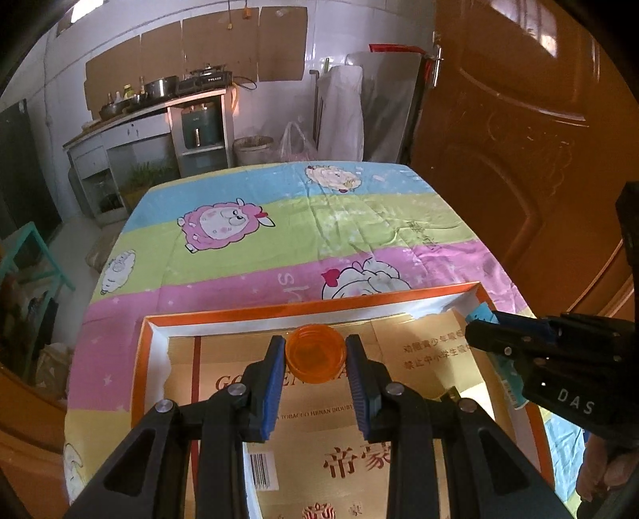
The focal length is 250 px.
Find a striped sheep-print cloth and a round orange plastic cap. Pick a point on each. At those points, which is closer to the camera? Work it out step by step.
Striped sheep-print cloth: at (320, 224), depth: about 29.4 cm
Round orange plastic cap: at (316, 358), depth: about 11.2 cm
Comparison: 11.2 < 29.4
Answer: round orange plastic cap
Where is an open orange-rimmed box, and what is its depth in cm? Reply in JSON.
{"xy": [312, 306], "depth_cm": 17.9}
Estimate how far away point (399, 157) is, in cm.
102.0
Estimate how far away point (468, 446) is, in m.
0.044
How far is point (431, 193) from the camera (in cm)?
38.9
